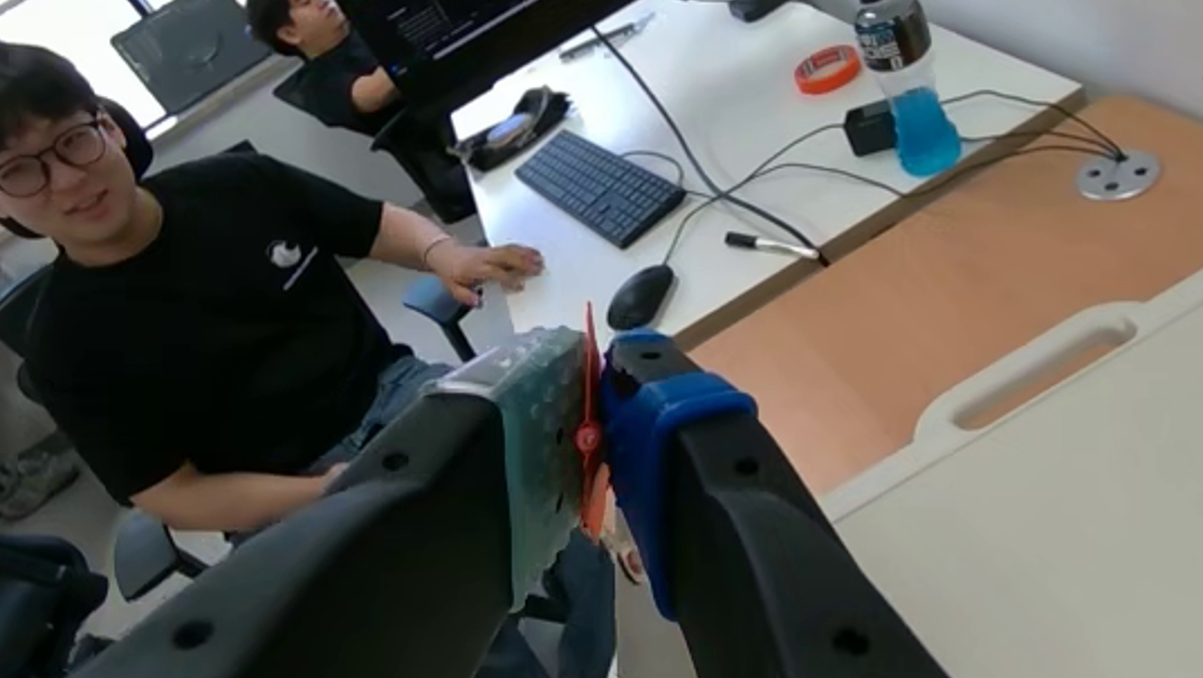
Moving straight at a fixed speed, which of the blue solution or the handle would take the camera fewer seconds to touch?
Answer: the handle
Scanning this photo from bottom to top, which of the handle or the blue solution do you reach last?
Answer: the blue solution
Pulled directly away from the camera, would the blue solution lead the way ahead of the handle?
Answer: yes
